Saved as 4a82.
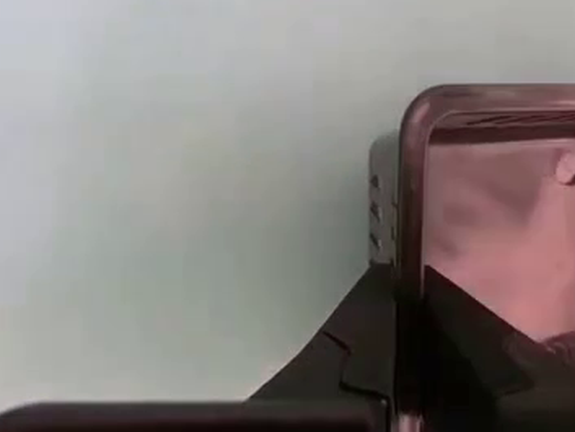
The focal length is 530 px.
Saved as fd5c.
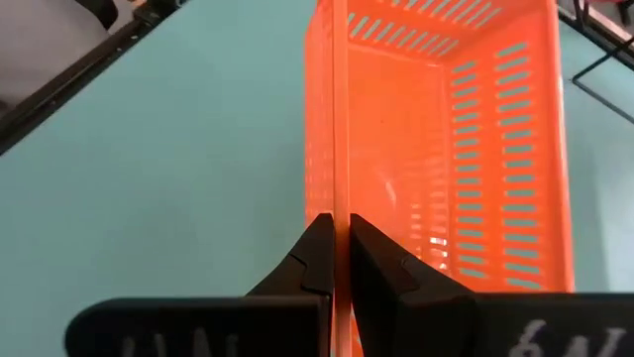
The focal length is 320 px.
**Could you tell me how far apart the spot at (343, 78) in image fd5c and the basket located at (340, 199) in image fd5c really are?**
I'd say 0.042 metres.

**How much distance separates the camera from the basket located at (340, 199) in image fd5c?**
I'd say 0.101 metres.

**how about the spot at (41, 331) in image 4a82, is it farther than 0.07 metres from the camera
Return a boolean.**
True

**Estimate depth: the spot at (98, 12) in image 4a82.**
I'd say 0.153 metres.

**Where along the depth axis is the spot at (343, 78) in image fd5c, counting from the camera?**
About 0.110 metres.

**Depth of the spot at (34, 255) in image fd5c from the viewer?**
It's roughly 0.170 metres from the lens.

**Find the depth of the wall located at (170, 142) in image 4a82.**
It's about 0.154 metres away.

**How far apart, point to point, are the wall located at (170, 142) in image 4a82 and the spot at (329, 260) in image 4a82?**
0.057 metres

